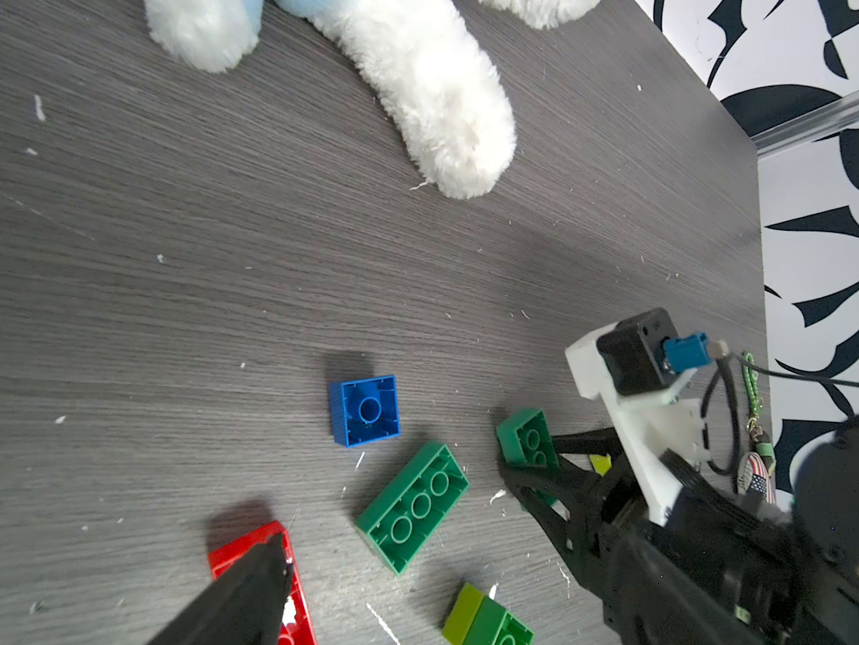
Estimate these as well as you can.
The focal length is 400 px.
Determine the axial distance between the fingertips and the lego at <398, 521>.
9.5 centimeters

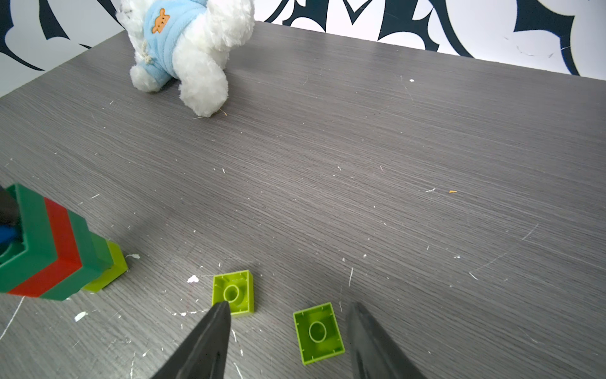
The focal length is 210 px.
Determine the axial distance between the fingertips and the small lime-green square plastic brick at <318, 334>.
3.6 centimeters

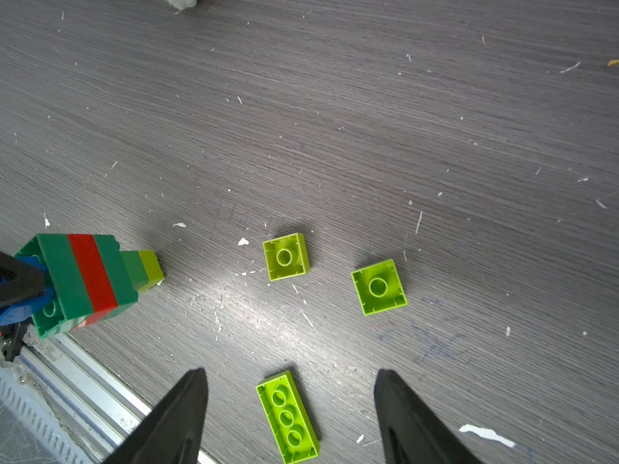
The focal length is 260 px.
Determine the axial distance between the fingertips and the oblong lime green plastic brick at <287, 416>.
7.3 centimeters

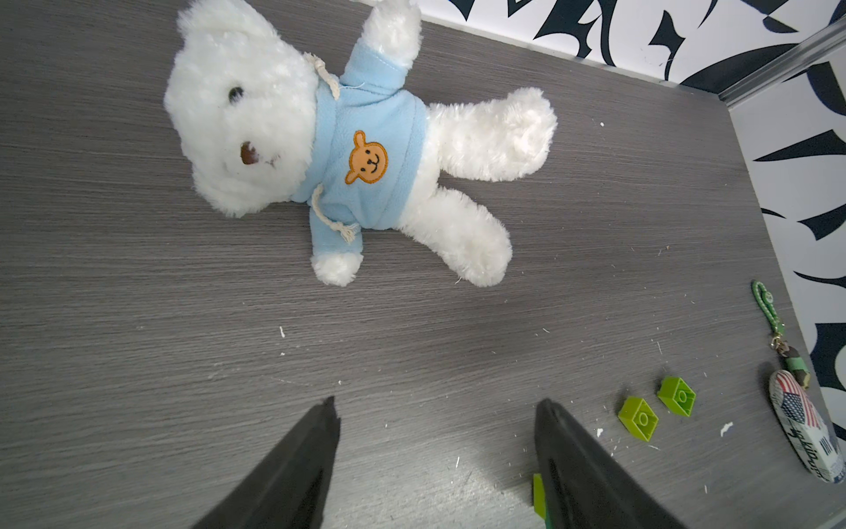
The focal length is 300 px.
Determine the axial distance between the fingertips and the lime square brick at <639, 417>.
16.8 centimeters

